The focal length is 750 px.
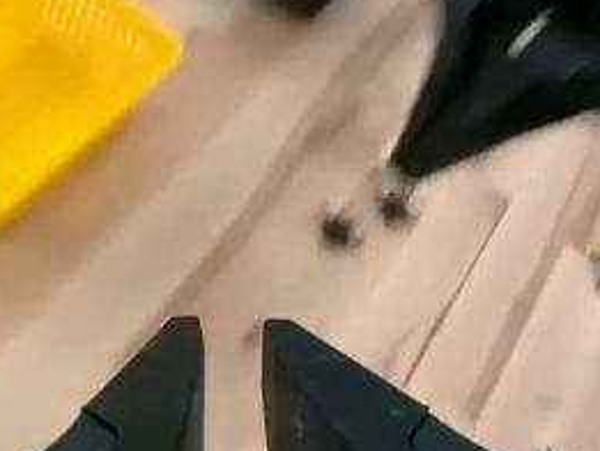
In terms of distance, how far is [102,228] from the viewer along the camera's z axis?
1.300 feet

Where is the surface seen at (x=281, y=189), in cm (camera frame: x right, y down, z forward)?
(-1.3, -2.2, 45.6)

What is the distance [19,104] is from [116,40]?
0.067 metres

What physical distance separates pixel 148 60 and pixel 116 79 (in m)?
0.030

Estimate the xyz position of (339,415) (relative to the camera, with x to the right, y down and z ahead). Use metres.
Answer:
(0.004, 0.019, 0.077)

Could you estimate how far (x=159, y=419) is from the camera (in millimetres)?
71

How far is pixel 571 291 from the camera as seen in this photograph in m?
0.509

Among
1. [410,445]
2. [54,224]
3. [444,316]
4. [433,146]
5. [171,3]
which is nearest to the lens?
[410,445]

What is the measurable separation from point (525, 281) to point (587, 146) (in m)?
0.141

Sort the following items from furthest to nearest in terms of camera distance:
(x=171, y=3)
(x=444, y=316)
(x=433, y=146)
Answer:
(x=171, y=3)
(x=444, y=316)
(x=433, y=146)

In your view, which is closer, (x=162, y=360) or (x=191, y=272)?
(x=162, y=360)

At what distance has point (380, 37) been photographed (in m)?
0.551

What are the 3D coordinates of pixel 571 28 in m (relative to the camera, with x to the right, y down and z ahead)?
(0.094, -0.070, 0.283)

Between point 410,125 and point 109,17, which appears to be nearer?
point 410,125

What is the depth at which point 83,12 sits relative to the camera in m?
0.418

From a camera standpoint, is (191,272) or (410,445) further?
(191,272)

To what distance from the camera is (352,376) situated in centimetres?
8.6

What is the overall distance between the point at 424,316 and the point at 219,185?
0.466 feet

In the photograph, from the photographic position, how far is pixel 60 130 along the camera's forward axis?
0.412 metres

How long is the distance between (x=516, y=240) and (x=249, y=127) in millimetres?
188

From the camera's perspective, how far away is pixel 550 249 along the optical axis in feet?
1.704

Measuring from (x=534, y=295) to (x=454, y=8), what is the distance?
24.5 centimetres

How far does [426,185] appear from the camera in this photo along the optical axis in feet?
1.649
